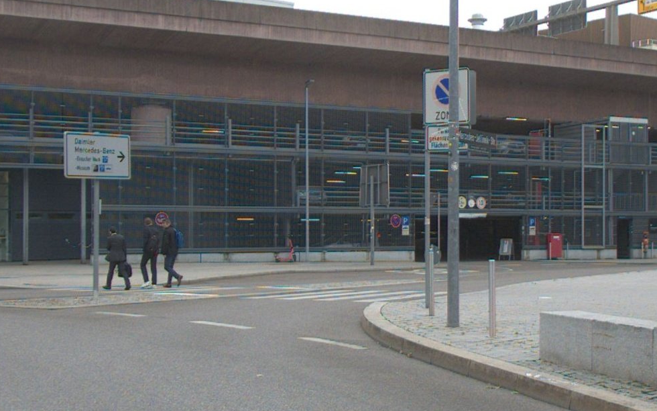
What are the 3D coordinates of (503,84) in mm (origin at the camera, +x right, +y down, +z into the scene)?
(10396, -6847, 64179)

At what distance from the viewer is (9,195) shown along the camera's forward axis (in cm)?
4997

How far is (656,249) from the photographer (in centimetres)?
6273

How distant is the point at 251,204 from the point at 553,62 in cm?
1890

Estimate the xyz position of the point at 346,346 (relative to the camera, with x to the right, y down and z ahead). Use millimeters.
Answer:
(235, 1720, 13813)

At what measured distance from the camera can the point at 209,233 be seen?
49.7m

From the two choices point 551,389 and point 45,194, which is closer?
point 551,389

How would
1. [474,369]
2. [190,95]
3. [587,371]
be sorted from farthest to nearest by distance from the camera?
1. [190,95]
2. [474,369]
3. [587,371]

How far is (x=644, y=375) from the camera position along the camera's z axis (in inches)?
385

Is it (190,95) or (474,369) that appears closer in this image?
(474,369)

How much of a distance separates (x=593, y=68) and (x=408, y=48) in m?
12.6

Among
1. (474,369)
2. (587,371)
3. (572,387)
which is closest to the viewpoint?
(572,387)

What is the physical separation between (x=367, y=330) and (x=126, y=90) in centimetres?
3992

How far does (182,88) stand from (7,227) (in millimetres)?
11002

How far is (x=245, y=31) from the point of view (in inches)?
2056

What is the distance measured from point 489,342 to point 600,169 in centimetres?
5147

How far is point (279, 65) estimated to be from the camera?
57.5 metres

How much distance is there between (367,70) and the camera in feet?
196

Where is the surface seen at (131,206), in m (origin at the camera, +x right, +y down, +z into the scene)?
(-8.68, 0.05, 48.01)

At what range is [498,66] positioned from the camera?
199 ft

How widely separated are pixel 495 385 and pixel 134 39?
43.6 metres

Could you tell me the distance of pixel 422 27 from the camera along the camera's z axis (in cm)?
5681

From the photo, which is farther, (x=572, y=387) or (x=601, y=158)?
(x=601, y=158)
